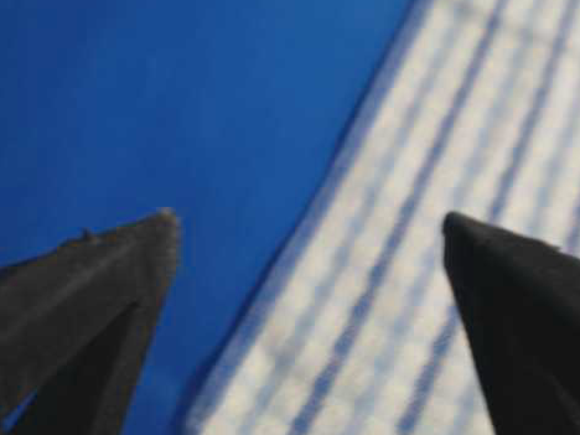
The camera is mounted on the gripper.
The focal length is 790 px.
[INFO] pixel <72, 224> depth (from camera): 10.6 in.
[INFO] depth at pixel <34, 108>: 11.2 in.
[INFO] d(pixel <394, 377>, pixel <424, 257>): 1.7 in.
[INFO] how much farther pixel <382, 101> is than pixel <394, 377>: 1.9 in.
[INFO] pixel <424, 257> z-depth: 10.7 in.
